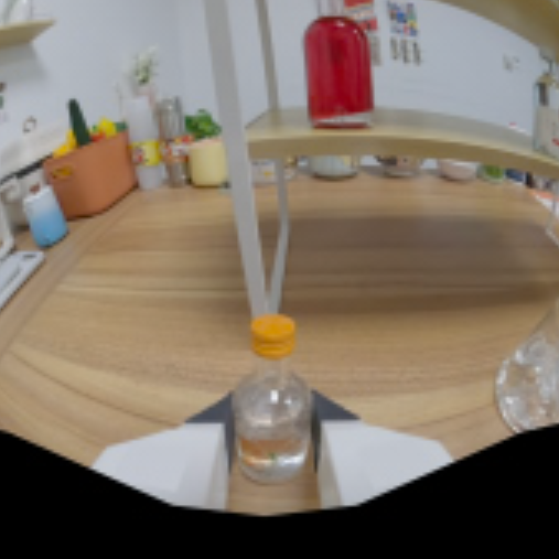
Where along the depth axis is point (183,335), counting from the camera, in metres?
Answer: approx. 0.245 metres
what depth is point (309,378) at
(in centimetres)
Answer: approx. 20.4 centimetres
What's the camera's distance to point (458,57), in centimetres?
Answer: approx. 123.1 centimetres
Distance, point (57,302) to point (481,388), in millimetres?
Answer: approx. 455 millimetres
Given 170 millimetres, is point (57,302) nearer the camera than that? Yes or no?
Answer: no
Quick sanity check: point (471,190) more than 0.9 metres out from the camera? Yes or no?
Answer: no
